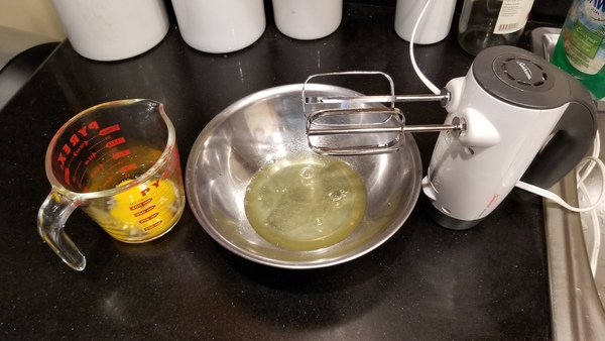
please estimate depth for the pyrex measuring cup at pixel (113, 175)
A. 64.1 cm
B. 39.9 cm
A.
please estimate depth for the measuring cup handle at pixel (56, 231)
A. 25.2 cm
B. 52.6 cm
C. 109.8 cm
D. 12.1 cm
B.
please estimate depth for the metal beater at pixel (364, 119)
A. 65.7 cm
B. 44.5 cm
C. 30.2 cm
A.
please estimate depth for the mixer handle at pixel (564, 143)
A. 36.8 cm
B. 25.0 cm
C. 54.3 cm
C.
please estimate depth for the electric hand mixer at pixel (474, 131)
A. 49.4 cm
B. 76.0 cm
A.
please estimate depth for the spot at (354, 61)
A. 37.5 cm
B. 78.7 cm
B.
